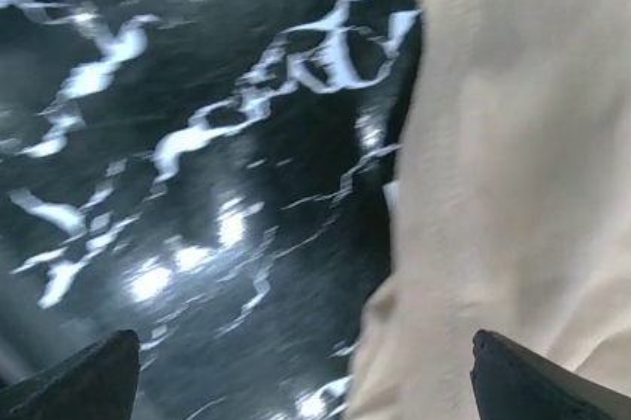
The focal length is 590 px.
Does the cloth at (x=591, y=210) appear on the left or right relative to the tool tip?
Horizontally, the cloth at (x=591, y=210) is offset from the gripper to the right.

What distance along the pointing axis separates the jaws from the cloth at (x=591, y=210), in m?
Along the tool axis, the cloth at (x=591, y=210) sits beyond the tool tip by 0.027m.

